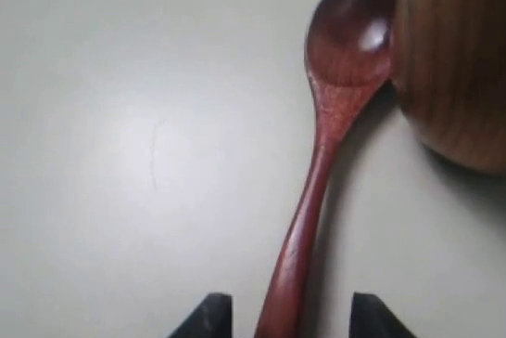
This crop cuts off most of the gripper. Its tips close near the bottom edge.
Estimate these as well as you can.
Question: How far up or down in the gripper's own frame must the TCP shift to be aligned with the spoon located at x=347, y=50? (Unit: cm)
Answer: 6.5 centimetres up

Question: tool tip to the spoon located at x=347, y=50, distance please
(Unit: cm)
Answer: 10.9 centimetres

